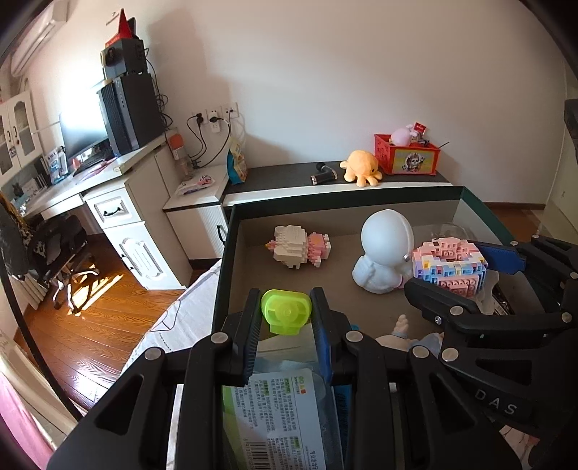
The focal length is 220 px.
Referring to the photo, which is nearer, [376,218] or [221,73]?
[376,218]

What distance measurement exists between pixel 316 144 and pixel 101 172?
106.7cm

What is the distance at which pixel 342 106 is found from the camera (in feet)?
3.23

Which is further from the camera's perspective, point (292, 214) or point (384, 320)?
point (292, 214)

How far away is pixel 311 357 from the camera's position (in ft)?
0.32

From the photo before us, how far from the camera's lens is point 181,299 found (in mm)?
198

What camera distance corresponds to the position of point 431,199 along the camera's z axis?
0.21 meters

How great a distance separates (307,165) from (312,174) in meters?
0.13

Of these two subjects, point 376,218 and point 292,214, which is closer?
point 376,218

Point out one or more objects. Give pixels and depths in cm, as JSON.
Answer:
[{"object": "pastel block model", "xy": [451, 263], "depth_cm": 10.5}, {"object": "dark-rimmed box", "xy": [228, 251], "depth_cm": 16.9}, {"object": "yellow highlighter", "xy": [286, 312], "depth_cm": 10.3}, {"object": "orange plush octopus", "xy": [362, 172], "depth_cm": 91.7}]

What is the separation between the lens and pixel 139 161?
0.77 m

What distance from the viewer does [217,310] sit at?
0.413 ft

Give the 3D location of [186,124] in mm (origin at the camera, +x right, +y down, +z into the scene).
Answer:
(-522, -611, 1008)

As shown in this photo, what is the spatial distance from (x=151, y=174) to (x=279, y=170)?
63.9 centimetres

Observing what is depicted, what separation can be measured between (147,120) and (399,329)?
3.827 feet

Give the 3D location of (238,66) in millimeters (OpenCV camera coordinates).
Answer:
(-222, -847, 844)

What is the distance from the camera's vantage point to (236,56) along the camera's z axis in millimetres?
807

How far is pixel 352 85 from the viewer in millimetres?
907
